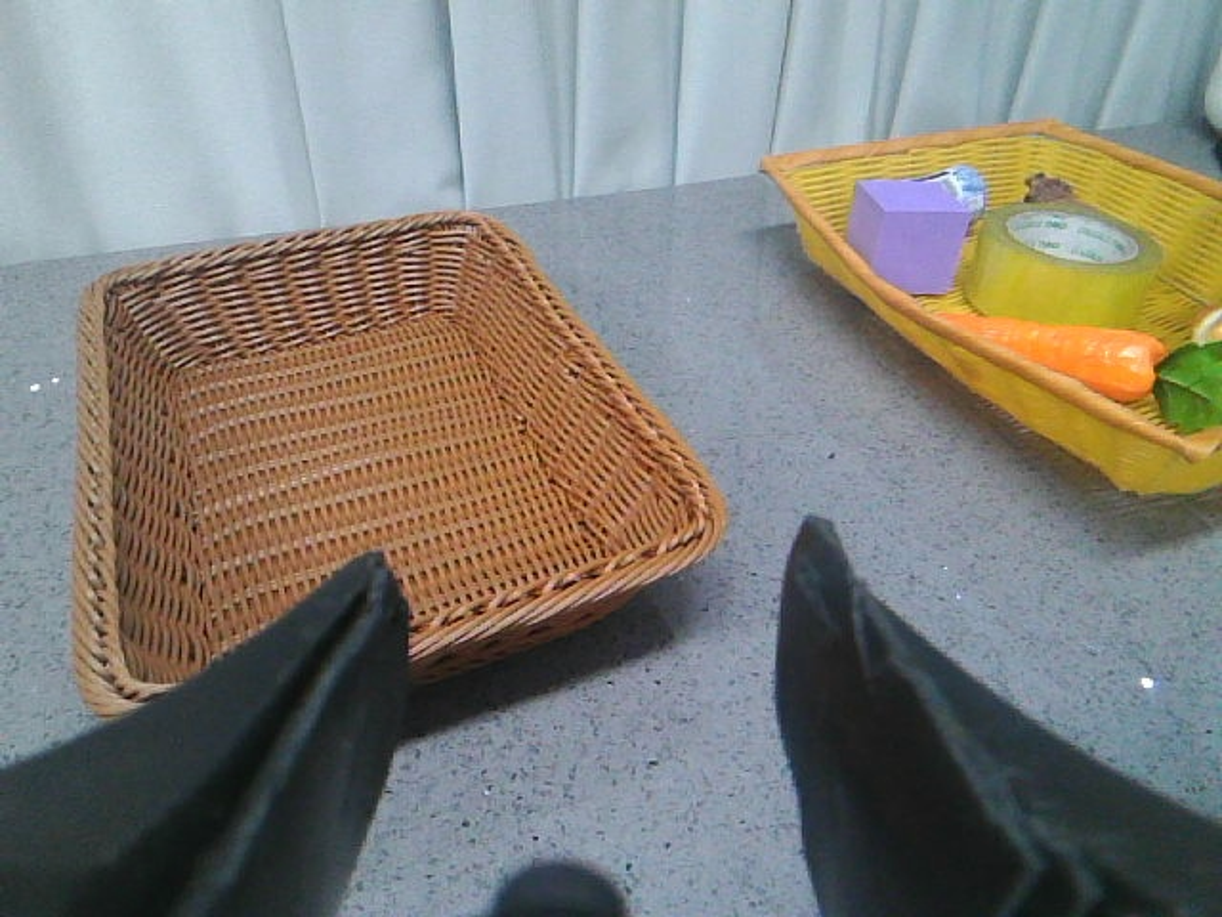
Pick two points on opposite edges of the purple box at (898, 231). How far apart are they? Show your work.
Actual span: about 7.3 cm
Edge pixels: (850, 221), (960, 245)
Span in the image = sqrt((960 - 850)^2 + (245 - 221)^2) = 113 px
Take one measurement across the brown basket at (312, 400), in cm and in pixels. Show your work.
Actual span: about 24.6 cm
Edge pixels: (78, 485), (664, 422)
Span in the image = sqrt((664 - 78)^2 + (485 - 422)^2) = 589 px
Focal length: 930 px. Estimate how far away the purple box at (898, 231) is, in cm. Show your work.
Distance = focal length * actual span / span in the image = 930 * 7.3 / 113 = 60.1 cm
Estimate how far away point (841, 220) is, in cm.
68.9
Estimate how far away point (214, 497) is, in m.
0.464
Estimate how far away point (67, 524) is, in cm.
46.3
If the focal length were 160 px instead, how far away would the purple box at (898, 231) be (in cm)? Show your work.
Distance = focal length * actual span / span in the image = 160 * 7.3 / 113 = 10.3 cm
